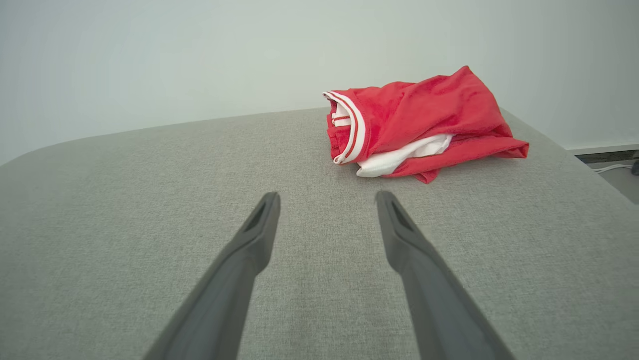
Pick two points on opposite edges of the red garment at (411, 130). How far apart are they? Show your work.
Real size ≈ 18.4 cm
Endpoints: (332, 145), (501, 114)
Size in pixels = sqrt((501 - 332)^2 + (145 - 114)^2) = 172 px
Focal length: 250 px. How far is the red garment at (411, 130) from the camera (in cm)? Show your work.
Depth = focal length * real size / size in pixels = 250 * 18.4 / 172 = 26.7 cm
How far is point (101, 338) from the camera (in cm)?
18.7
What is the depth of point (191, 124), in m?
0.460
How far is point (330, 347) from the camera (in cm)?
16.7
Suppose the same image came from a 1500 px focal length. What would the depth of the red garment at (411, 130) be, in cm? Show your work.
Depth = focal length * real size / size in pixels = 1500 * 18.4 / 172 = 160.5 cm
